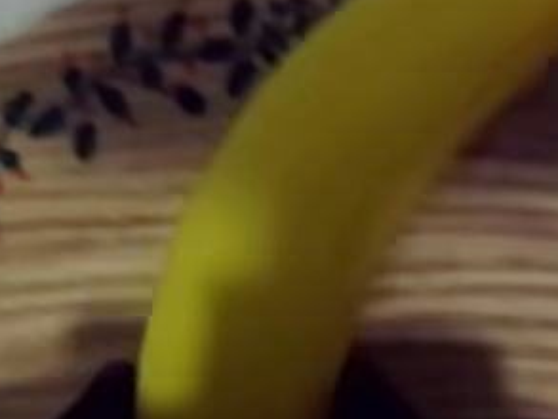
Along the viewing direction, how far away is the surface at x=21, y=170? Round it.
Approximately 14 centimeters.
the depth at the surface at x=450, y=258? Round it.
Approximately 13 centimeters.
So how far away from us is the surface at x=168, y=219 in this picture? Round it.
Approximately 14 centimeters.
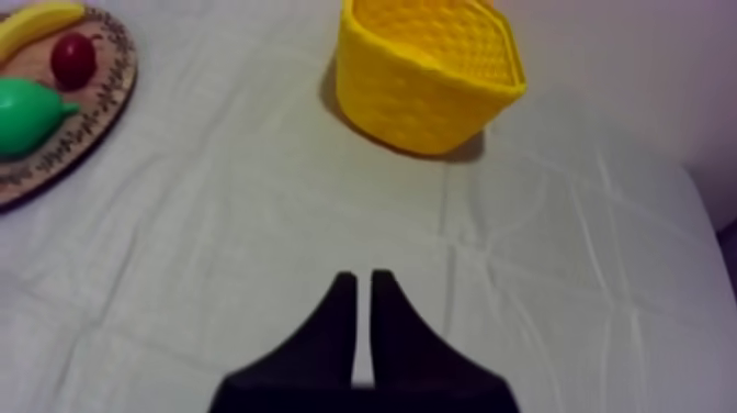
Along the viewing direction, how far away is the surface at x=88, y=252? Round it.
Approximately 25 centimeters.
the depth at the surface at x=100, y=269? Round it.
Approximately 24 centimeters.
So how far away from us is the surface at x=676, y=88 in this picture? Round it.
Approximately 58 centimeters.
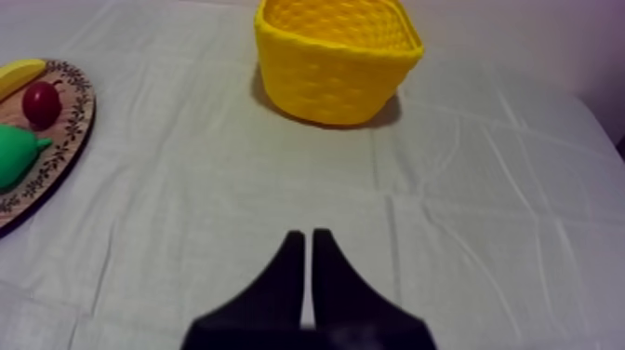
Along the viewing direction, how far away is the surface at x=525, y=304? Round it.
Approximately 29 centimeters.
the depth at the surface at x=35, y=149? Round it.
Approximately 28 centimeters.
So how far away from us is the surface at x=310, y=69 in this picture? Round it.
Approximately 33 centimeters.
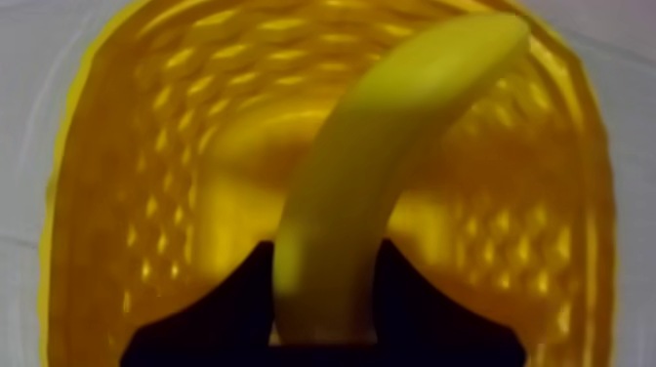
Along the viewing direction, how far away is the surface at x=211, y=158? Round it.
Approximately 18 centimeters.
the depth at the surface at x=26, y=33? Round it.
Approximately 21 centimeters.
So how far away from us is the surface at x=235, y=167 in this picture? Round it.
Approximately 19 centimeters.
